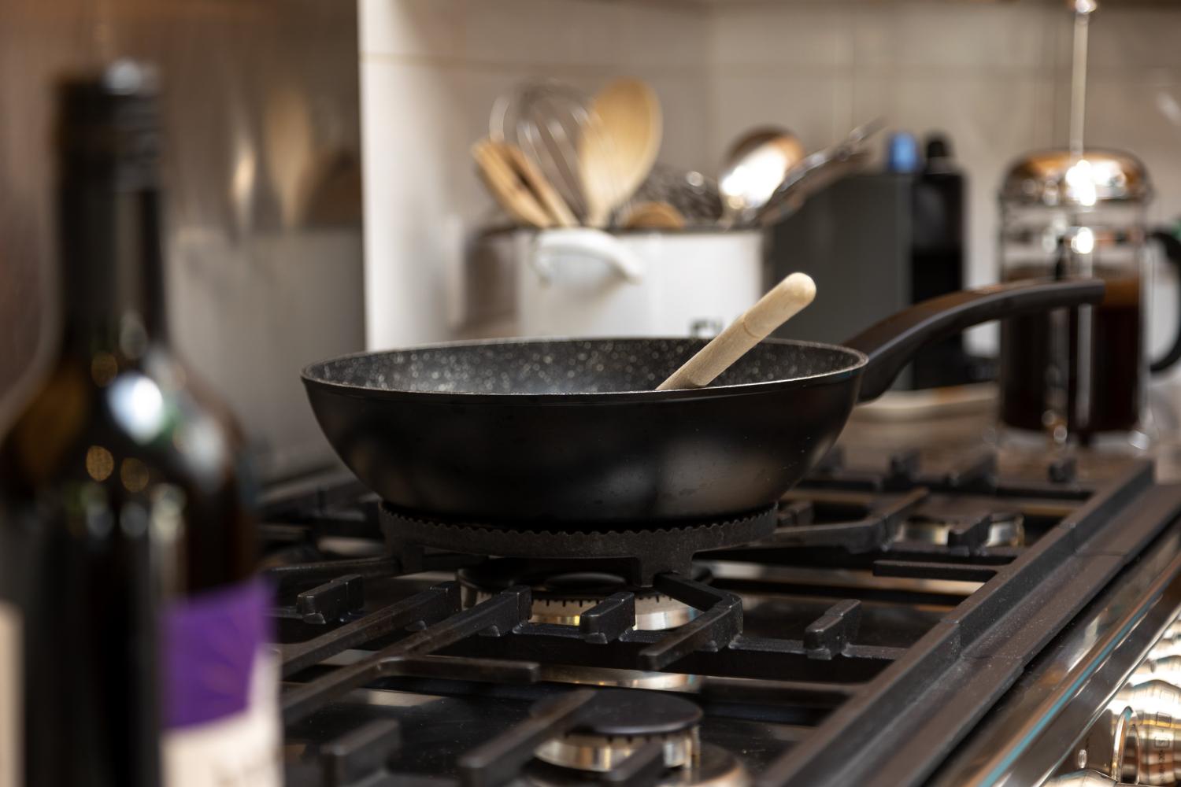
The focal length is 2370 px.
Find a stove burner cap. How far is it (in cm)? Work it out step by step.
Position in the image: (623, 730)
Edges: (538, 747), (701, 720)
Span in the image = √((701 - 538)² + (747 - 720)²) = 165 px
True span ≈ 6.9 cm
Distance = focal length · true span / span in the image = 2370 · 6.9 / 165 = 99.1 cm
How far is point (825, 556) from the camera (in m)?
1.32
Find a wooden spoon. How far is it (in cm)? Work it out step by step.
Position in the image: (744, 333)
Edges: (657, 389), (812, 280)
Span in the image = √((812 - 657)² + (389 - 280)²) = 189 px
True span ≈ 9.2 cm
Distance = focal length · true span / span in the image = 2370 · 9.2 / 189 = 115.4 cm
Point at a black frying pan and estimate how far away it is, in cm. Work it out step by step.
Position in the image: (616, 415)
Edges: (338, 451), (1100, 297)
Span in the image = √((1100 - 338)² + (451 - 297)²) = 777 px
True span ≈ 37.4 cm
Distance = focal length · true span / span in the image = 2370 · 37.4 / 777 = 114.1 cm
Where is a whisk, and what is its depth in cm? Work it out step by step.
Position in the image: (547, 132)
Edges: (522, 84), (586, 214)
Span in the image = √((586 - 522)² + (214 - 84)²) = 145 px
True span ≈ 11.4 cm
Distance = focal length · true span / span in the image = 2370 · 11.4 / 145 = 186.3 cm
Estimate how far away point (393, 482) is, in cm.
116.5
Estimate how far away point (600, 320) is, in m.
1.63
